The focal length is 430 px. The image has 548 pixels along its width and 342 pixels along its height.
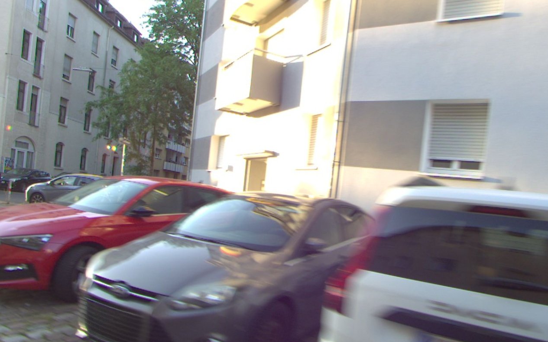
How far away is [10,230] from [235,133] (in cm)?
1048

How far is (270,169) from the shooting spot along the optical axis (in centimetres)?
1206

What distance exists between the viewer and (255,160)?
13359mm

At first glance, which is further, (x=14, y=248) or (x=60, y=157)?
(x=60, y=157)

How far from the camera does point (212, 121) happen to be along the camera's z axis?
17.5 metres

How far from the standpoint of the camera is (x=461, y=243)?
1.91 m

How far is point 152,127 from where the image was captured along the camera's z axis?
23677mm

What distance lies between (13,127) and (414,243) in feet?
114

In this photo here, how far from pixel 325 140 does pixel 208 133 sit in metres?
9.12

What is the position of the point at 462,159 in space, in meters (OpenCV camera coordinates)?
(3.53, -0.20, 7.89)

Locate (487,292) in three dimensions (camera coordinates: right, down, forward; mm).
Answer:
(1679, 920, 3228)

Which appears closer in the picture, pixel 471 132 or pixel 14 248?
pixel 14 248

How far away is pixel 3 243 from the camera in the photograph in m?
4.57

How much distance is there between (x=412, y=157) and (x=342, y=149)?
4.88 feet

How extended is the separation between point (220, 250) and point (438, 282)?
1.90 metres

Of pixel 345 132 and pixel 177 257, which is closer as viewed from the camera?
pixel 177 257

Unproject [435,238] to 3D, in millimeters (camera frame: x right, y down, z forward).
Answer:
(781, 314, 2010)

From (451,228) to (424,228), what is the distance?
0.40ft

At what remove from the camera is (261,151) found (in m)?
12.8

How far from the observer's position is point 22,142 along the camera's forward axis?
32.4 meters

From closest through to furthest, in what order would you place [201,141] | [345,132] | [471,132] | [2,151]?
[471,132] < [345,132] < [201,141] < [2,151]

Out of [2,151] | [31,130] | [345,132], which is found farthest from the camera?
[31,130]

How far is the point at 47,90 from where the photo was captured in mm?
34506
